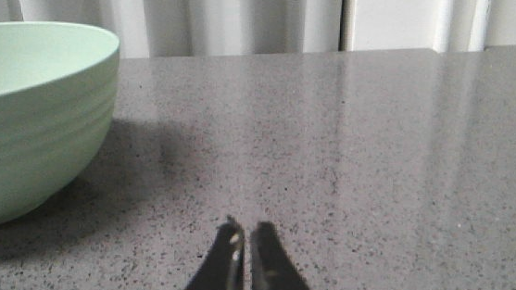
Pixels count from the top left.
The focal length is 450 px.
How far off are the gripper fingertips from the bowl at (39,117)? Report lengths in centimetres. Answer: ~15.3 cm
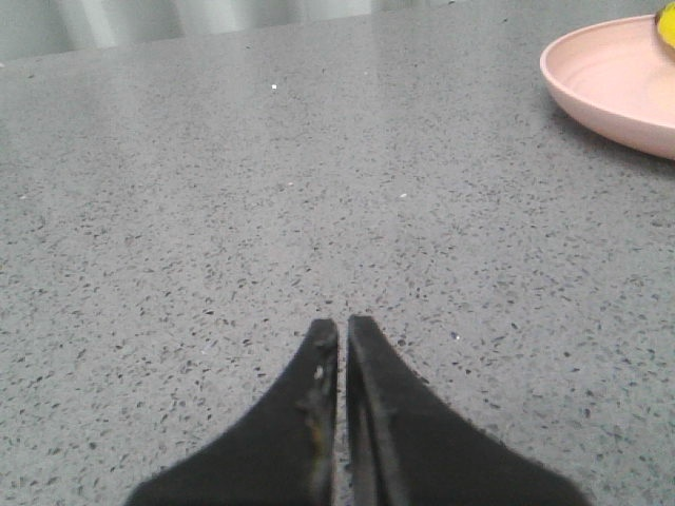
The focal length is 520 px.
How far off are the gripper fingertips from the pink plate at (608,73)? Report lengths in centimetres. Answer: ~31.2 cm
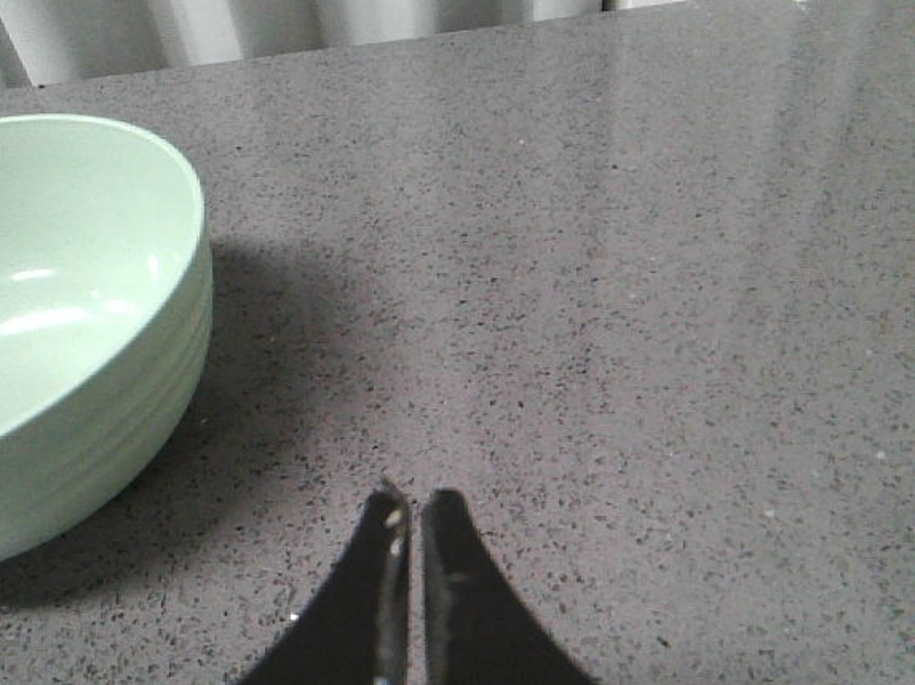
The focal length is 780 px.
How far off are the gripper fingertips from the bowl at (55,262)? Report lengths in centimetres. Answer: ~29.5 cm
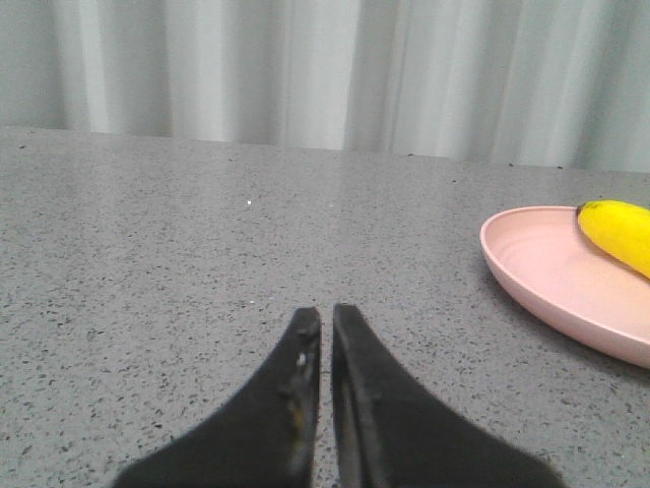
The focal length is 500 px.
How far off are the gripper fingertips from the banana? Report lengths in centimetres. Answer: ~32.4 cm
